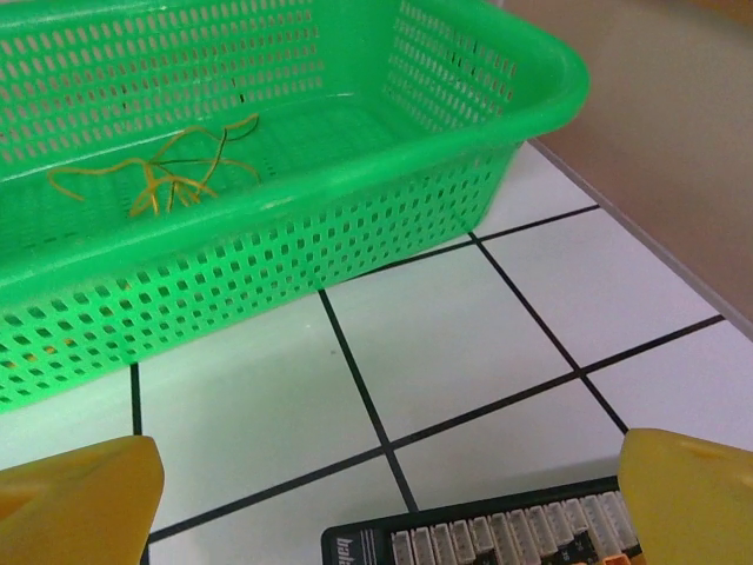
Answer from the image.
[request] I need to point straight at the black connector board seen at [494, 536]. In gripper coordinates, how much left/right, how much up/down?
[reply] Move the gripper 4 cm to the right and 7 cm down.
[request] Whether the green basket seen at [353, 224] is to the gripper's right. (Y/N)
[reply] N
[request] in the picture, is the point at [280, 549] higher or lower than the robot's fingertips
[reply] The point at [280, 549] is lower in the picture.
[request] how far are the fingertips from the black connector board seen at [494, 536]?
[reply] 9 cm in a straight line.
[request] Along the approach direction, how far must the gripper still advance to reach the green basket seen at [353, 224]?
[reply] 13 cm along the approach axis.
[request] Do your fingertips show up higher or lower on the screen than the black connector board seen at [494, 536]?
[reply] In the image, the fingertips appear higher than the black connector board seen at [494, 536].
